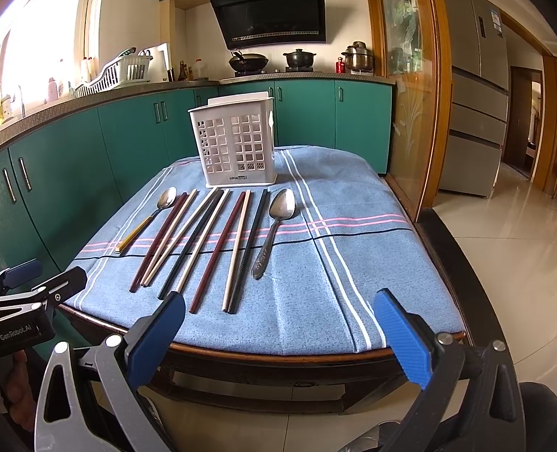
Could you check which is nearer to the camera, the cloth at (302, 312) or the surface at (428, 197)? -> the cloth at (302, 312)
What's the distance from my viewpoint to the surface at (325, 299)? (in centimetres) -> about 19.3 centimetres
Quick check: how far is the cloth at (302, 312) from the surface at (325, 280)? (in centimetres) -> about 4.5 centimetres
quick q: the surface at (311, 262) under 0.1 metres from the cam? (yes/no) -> no
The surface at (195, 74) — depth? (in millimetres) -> about 1446 millimetres
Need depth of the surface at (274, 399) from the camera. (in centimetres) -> about 47.8 centimetres
